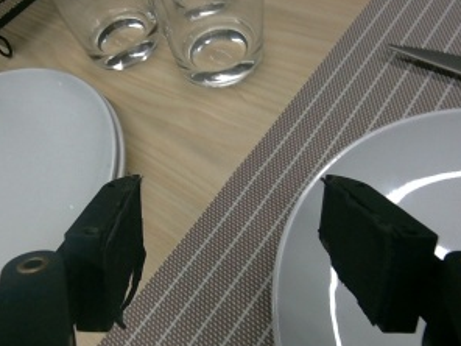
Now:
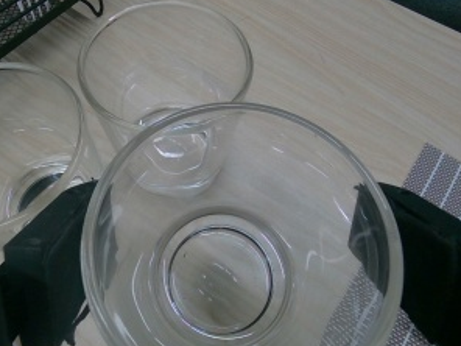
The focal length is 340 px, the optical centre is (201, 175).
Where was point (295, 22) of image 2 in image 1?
out of view
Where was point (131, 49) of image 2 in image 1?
out of view
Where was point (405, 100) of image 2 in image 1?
out of view
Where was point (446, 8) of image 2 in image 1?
out of view
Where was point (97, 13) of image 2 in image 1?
out of view
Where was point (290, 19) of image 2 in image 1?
out of view
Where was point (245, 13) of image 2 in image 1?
out of view
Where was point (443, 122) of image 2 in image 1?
out of view
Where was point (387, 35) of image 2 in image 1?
out of view
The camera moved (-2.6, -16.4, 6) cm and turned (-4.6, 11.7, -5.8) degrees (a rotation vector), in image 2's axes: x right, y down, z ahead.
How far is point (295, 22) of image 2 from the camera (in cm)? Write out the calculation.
In image 1: out of view, so can't triangulate
Estimated depth ≈ 27.4 cm
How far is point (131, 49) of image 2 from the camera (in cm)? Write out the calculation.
In image 1: out of view, so can't triangulate
Estimated depth ≈ 17.1 cm
